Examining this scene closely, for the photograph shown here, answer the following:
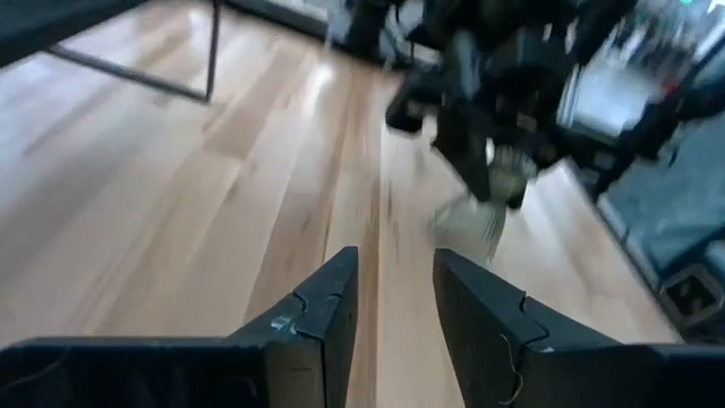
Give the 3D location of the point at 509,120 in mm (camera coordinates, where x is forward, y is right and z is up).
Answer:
(329, 130, 78)

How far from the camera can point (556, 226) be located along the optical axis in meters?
0.49

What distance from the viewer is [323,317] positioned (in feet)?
0.21

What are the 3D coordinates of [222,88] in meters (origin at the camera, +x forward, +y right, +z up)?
(0.460, -0.179, 0.149)

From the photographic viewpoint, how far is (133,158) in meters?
0.32

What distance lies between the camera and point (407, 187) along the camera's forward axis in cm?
43.4

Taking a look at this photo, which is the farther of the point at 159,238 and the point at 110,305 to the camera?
the point at 159,238

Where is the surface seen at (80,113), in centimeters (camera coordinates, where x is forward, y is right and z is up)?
(33.3, -26.1, 8.6)

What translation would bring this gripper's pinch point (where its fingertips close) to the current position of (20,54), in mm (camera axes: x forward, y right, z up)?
(35, -147, 79)

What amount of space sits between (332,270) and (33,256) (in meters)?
0.24

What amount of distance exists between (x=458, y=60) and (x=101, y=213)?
0.32 m

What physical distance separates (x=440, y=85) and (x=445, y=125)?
0.120 feet

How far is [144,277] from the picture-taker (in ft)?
0.78

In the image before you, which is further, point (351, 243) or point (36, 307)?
point (351, 243)

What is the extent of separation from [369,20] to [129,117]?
1.390 feet

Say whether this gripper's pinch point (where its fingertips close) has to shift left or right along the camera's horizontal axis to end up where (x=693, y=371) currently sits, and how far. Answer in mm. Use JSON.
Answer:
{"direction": "right", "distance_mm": 22}

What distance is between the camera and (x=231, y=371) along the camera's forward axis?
3.5 cm

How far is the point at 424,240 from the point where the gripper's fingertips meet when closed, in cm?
26.3

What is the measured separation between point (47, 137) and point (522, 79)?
1.293 ft

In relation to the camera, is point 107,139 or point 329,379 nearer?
point 329,379

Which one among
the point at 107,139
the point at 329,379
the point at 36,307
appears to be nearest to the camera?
the point at 329,379

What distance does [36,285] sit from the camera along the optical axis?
0.693 feet

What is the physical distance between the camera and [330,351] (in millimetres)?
63

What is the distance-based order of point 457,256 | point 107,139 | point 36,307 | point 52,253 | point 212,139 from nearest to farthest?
point 457,256
point 36,307
point 52,253
point 107,139
point 212,139

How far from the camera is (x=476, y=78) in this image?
0.33 m

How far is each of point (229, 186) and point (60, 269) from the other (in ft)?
0.45

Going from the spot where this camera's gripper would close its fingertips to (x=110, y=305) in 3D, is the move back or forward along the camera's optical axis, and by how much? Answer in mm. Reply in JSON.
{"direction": "forward", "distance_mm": 107}
